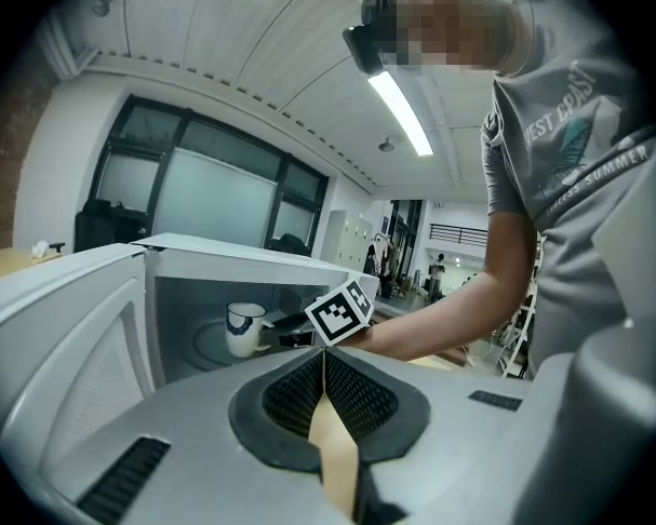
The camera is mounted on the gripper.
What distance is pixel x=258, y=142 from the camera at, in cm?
222.6 cm
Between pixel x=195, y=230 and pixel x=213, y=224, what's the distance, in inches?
11.2 in
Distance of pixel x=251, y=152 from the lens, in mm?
2267 mm
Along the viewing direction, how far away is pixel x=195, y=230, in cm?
193.4 cm
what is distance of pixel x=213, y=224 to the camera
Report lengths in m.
2.104 m
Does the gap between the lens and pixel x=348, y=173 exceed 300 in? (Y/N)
N
